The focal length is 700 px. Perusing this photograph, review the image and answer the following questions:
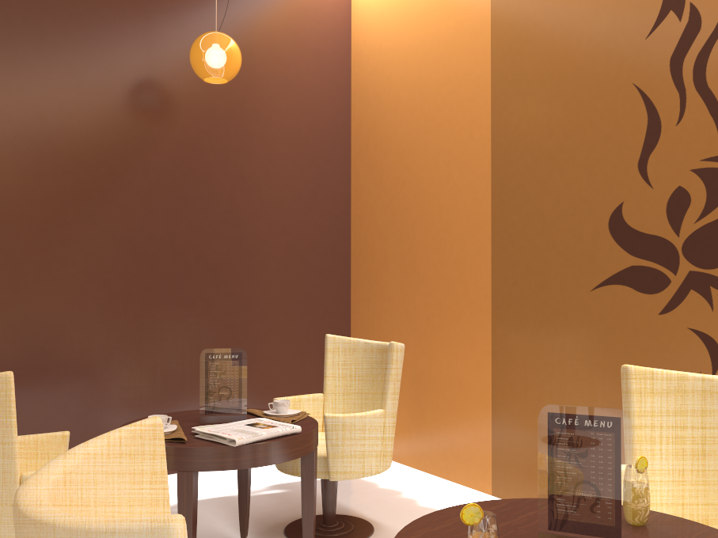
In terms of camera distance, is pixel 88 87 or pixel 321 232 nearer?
pixel 88 87

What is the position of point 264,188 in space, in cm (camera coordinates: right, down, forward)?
(-66, -56, 492)

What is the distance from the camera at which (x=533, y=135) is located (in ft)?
12.4

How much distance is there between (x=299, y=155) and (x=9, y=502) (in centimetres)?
326

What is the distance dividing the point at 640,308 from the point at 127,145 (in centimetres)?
311

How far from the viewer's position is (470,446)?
4145 millimetres

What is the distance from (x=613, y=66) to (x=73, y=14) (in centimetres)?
307

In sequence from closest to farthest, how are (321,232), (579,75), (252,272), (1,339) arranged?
(579,75)
(1,339)
(252,272)
(321,232)

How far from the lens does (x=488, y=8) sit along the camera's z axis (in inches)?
161

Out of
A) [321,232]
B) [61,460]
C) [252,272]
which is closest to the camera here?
[61,460]

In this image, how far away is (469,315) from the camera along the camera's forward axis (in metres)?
4.18

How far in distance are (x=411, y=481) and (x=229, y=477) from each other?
1236mm

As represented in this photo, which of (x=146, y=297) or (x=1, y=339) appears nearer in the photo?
(x=1, y=339)

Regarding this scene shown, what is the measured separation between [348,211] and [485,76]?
1.61 metres

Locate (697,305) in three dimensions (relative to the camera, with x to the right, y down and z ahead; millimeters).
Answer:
(1443, 157, 2962)

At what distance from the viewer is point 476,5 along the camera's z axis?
4.17m

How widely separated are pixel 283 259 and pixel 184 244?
0.72 metres

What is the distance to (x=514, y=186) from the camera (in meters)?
3.88

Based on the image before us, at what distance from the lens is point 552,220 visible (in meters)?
3.64

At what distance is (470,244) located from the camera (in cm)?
417

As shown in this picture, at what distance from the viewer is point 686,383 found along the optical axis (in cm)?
243

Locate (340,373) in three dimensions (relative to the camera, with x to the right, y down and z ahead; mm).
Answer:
(-105, 605, 4075)
